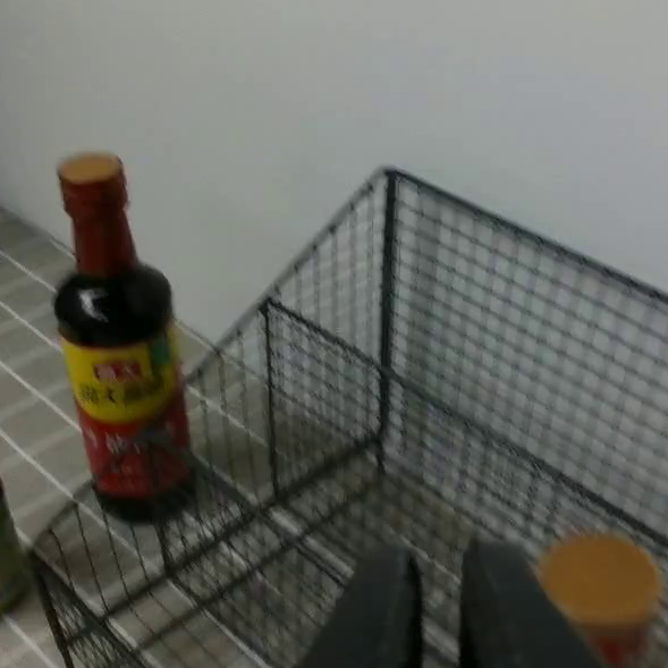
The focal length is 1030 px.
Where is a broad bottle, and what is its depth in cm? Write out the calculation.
Position in the image: (115, 295)
Opposite edges: (63, 343), (172, 330)
Size in the image = √((172 - 63)² + (343 - 330)²) = 110 px
Actual size ≈ 5.5 cm
Depth = focal length × actual size / size in the image = 1030 × 5.5 / 110 = 51.5 cm
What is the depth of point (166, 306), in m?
0.541
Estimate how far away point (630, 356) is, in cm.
50.4
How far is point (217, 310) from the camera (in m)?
0.748
